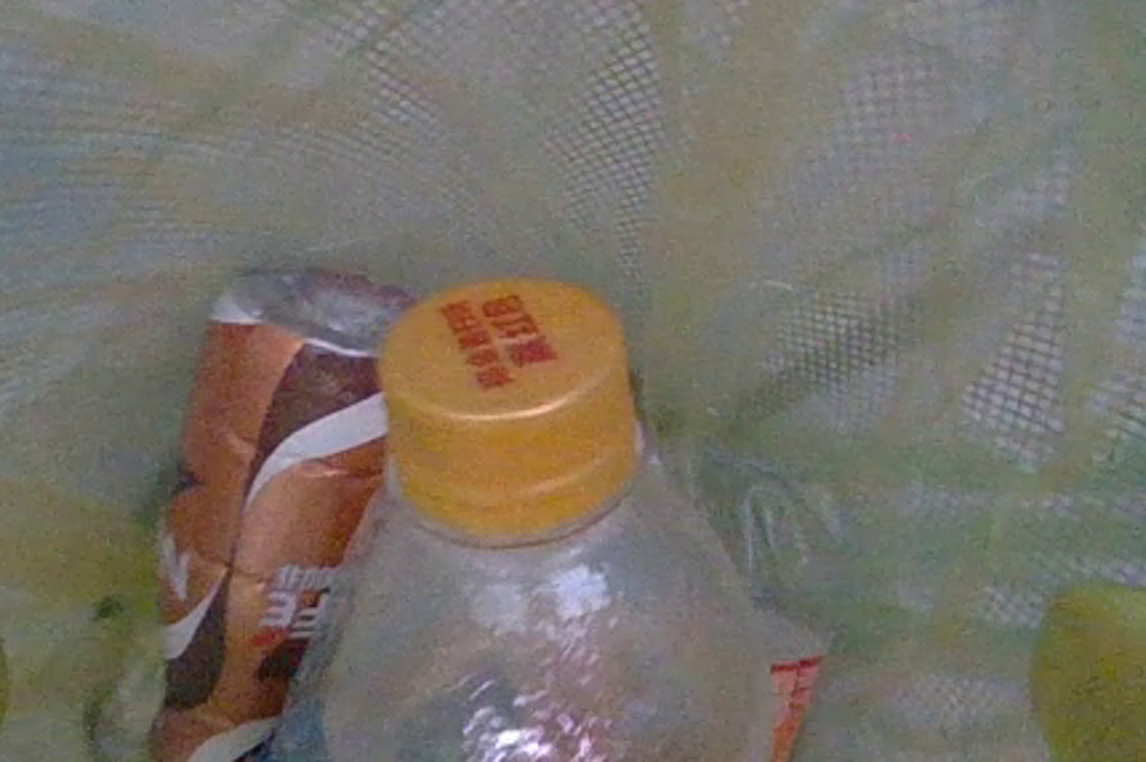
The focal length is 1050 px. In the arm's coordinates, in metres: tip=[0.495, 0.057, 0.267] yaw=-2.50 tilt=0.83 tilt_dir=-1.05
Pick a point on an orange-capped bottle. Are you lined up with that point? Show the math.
Orange-capped bottle: pixel (510, 667)
Spot straight below the gripper: (462, 643)
Error right in the picture ≈ 0.006 m
Error up in the picture ≈ -0.003 m
Picture right, in the arm's axes = (cos(yaw), sin(yaw)) = (cos(-2.50), sin(-2.50)) = (-0.801, -0.598)
Picture up, in the arm's axes = (-sin(yaw), cos(yaw)) = (0.598, -0.801)
Move = error right × picture right + error up × picture up = 0.006 × (-0.801, -0.598) + (-0.003) × (0.598, -0.801) = (-0.007, -0.001) m
Goal = tip + move = (0.495, 0.057) + (-0.007, -0.001) = (0.488, 0.056) m
Length of the move = √((-0.007)² + (-0.001)²) = 0.007 m
Lined up (within 0.02 m)? 0.007 < 0.02, so yes
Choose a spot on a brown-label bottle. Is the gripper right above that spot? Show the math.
Brown-label bottle: pixel (270, 496)
Spot straight below the gripper: (462, 643)
Error right in the picture ≈ -0.037 m
Error up in the picture ≈ 0.032 m
Picture right, in the arm's axes = (cos(yaw), sin(yaw)) = (cos(-2.50), sin(-2.50)) = (-0.801, -0.598)
Picture up, in the arm's axes = (-sin(yaw), cos(yaw)) = (0.598, -0.801)
Move = error right × picture right + error up × picture up = -0.037 × (-0.801, -0.598) + 0.032 × (0.598, -0.801) = (0.049, -0.004) m
Goal = tip + move = (0.495, 0.057) + (0.049, -0.004) = (0.544, 0.053) m
Length of the move = √(0.049² + (-0.004)²) = 0.049 m
Lined up (within 0.02 m)? 0.049 ≥ 0.02, so no
